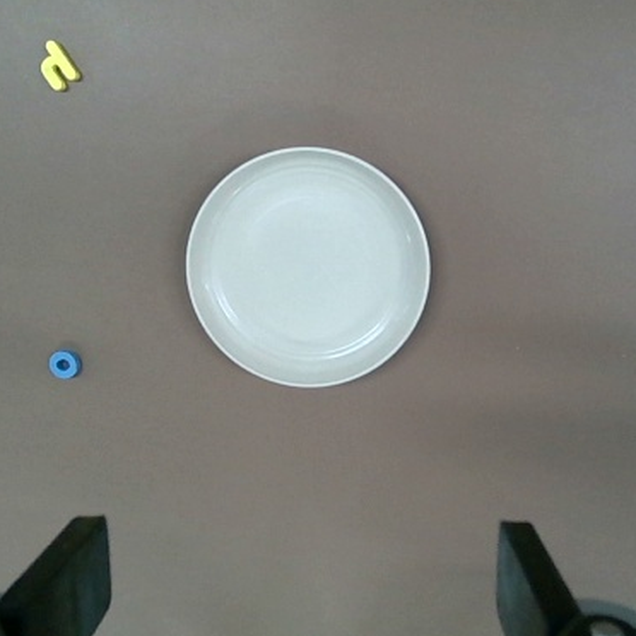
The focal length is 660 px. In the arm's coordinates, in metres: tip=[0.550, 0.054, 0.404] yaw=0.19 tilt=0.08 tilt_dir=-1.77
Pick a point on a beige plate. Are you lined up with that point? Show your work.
Beige plate: pixel (310, 269)
Where the gripper would land: (350, 274)
Offset right in the picture: about -0.034 m
Offset up in the picture: about 0.005 m
Picture right, in the arm's axes = (cos(yaw), sin(yaw)) = (cos(0.19), sin(0.19)) = (0.982, 0.189)
Picture up, in the arm's axes = (-sin(yaw), cos(yaw)) = (-0.189, 0.982)
Move = offset right * picture right + offset up * picture up = -0.034 * (0.982, 0.189) + 0.005 * (-0.189, 0.982) = (-0.034, -0.002) m
New position = tip + move = (0.550, 0.054) + (-0.034, -0.002) = (0.516, 0.052) m
Distance to move = sqrt((-0.034)^2 + (-0.002)^2) = 0.034 m
Lined up (within 0.02 m)? 0.034 >= 0.02, so no
